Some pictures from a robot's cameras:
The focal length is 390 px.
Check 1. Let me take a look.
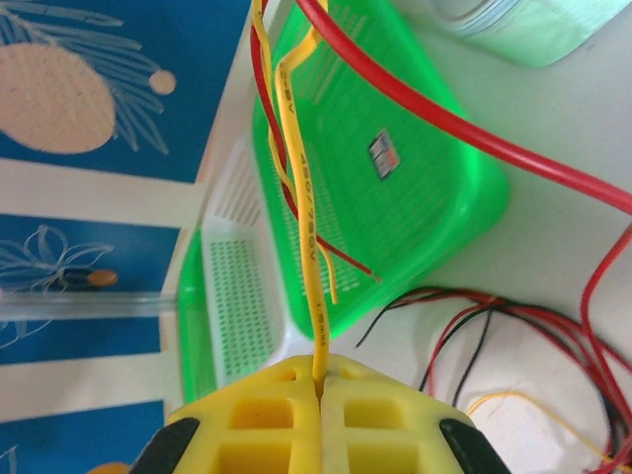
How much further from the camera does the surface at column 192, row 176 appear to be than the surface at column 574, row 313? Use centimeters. 45.0
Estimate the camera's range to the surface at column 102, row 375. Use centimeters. 82.6
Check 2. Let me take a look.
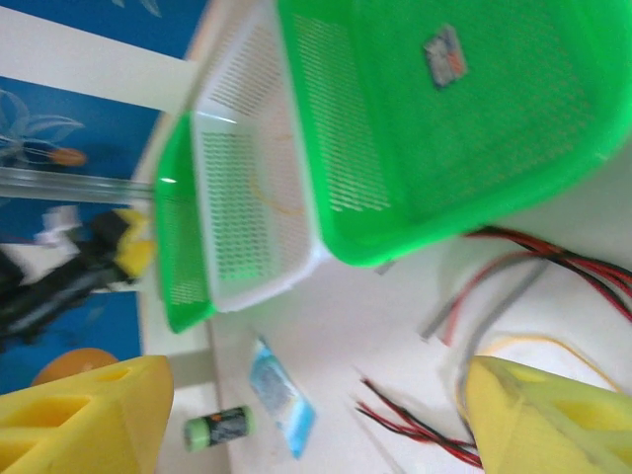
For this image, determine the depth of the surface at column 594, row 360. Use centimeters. 27.3
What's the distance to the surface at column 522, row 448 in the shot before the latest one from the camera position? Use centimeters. 28.5
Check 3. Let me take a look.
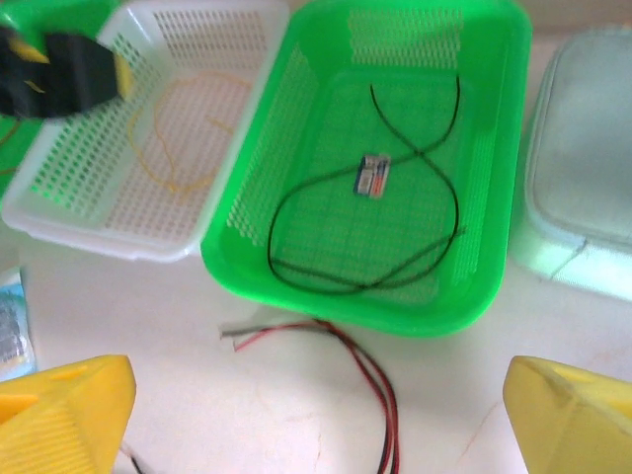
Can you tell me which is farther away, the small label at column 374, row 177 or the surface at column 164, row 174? surface at column 164, row 174
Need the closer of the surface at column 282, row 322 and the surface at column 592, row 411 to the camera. surface at column 592, row 411
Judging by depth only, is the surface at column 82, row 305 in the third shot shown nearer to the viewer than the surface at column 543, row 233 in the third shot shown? no
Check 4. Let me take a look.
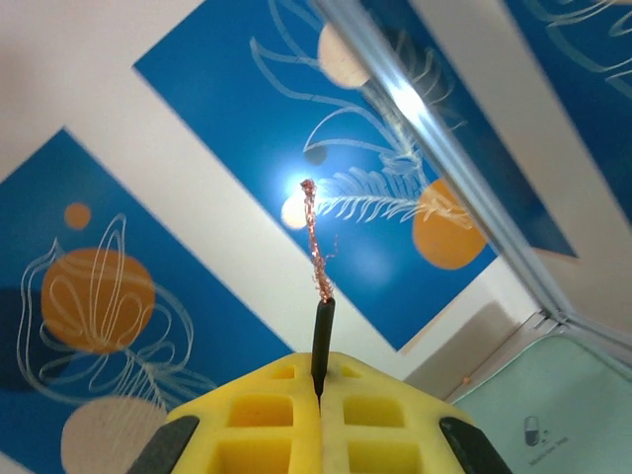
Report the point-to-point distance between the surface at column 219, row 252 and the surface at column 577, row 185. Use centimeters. 48.4
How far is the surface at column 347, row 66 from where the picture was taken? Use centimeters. 58.5
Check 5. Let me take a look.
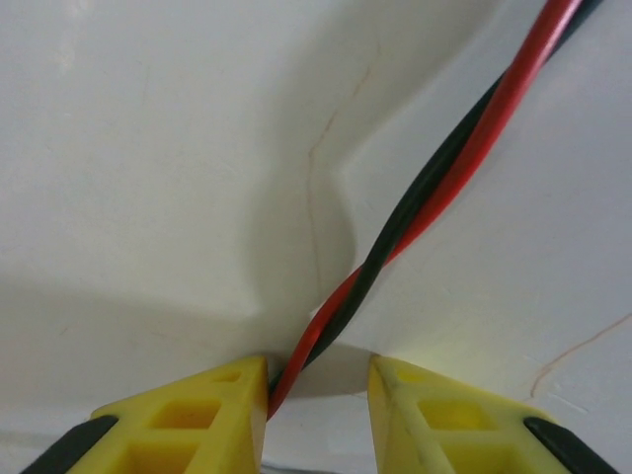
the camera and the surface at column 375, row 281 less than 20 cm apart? yes
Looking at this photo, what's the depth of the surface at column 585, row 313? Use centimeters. 7.5
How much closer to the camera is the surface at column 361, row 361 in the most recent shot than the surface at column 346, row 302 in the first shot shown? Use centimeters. 32.2
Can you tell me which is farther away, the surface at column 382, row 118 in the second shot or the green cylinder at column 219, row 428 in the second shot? green cylinder at column 219, row 428 in the second shot
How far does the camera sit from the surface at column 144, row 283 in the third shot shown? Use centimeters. 47.3
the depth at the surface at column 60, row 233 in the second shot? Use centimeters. 52.7
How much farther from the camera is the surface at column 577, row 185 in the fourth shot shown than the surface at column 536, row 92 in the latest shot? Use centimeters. 39.8
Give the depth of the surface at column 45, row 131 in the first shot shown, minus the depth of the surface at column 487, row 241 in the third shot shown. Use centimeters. 26.0
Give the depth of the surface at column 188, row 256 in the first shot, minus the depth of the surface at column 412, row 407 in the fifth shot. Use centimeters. 80.0
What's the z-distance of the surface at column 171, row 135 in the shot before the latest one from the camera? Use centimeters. 55.4
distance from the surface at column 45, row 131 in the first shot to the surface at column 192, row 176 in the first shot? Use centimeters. 22.8
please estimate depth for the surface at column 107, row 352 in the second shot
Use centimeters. 75.0
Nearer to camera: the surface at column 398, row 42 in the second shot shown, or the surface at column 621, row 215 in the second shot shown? surface at column 621, row 215 in the second shot shown
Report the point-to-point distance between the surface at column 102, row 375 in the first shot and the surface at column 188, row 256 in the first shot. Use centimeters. 31.1
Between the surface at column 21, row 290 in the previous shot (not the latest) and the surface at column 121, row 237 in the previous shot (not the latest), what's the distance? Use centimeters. 15.9
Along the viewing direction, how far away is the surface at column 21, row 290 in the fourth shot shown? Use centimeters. 55.0
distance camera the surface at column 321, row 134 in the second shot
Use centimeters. 40.1
